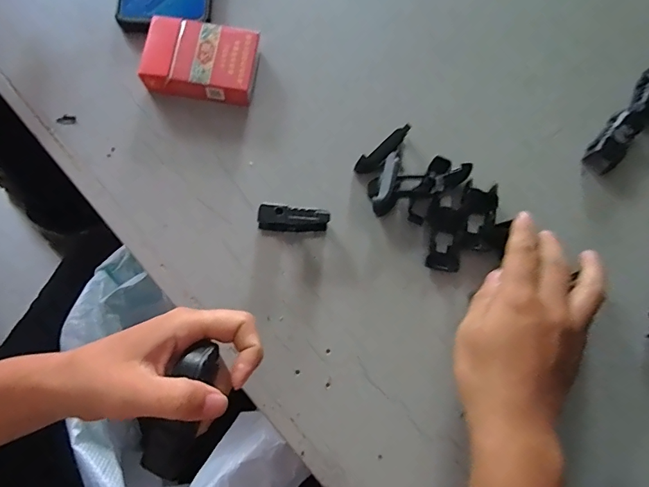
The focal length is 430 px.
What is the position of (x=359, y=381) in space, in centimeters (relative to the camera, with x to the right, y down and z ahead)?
(2.4, 9.8, 31.0)

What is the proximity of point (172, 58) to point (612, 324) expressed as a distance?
0.390m

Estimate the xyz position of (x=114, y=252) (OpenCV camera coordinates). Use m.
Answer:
(-0.234, 0.010, 0.456)

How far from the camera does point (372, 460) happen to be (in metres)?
0.299

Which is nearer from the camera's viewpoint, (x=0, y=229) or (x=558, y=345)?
(x=558, y=345)

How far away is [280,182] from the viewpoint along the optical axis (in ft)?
1.115

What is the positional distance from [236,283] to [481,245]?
190 millimetres

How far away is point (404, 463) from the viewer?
29.8cm

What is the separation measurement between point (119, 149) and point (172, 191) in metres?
0.058

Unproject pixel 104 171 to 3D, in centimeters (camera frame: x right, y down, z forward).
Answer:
(-17.3, -5.6, 32.1)

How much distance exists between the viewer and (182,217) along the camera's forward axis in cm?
32.3

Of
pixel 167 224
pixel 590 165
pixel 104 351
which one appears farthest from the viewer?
pixel 590 165

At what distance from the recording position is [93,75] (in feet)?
1.115

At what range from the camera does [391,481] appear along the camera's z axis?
0.294 m

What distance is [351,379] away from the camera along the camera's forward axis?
0.309m

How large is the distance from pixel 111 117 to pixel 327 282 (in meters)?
0.219

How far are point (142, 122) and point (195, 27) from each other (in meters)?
0.087

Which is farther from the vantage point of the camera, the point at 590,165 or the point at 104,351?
the point at 590,165

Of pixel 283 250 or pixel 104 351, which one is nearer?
pixel 104 351

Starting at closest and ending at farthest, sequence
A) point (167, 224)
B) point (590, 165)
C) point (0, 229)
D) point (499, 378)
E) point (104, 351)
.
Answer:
point (104, 351) → point (499, 378) → point (167, 224) → point (590, 165) → point (0, 229)

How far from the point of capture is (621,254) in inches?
13.79

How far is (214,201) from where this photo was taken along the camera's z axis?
1.078ft

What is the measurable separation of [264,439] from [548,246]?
0.914 ft
